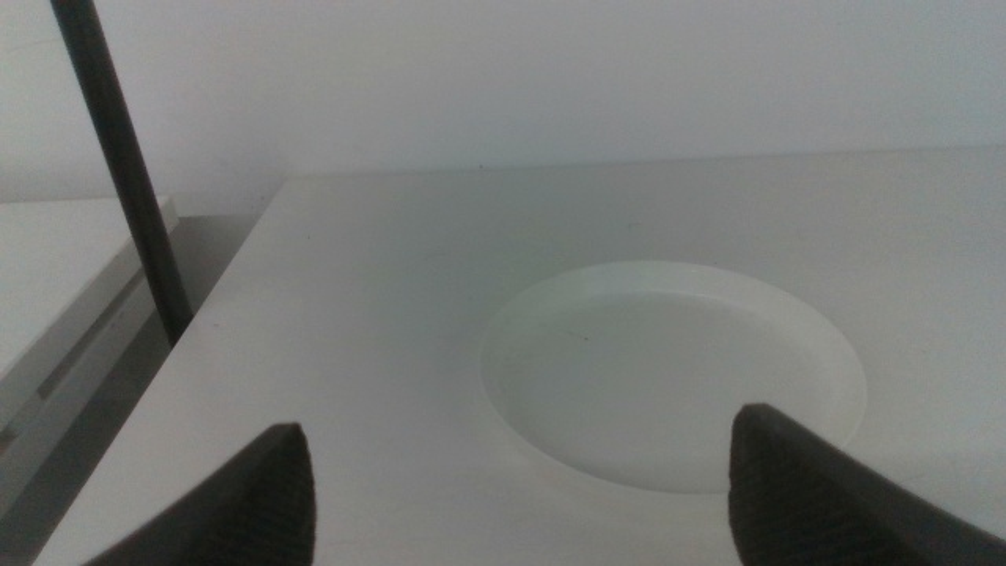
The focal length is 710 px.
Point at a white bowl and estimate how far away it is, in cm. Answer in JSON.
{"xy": [673, 373], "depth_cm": 37.7}
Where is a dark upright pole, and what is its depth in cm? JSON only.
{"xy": [121, 165], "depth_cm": 38.9}
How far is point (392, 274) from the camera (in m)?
0.49
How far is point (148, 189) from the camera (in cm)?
40.2
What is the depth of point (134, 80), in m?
0.60
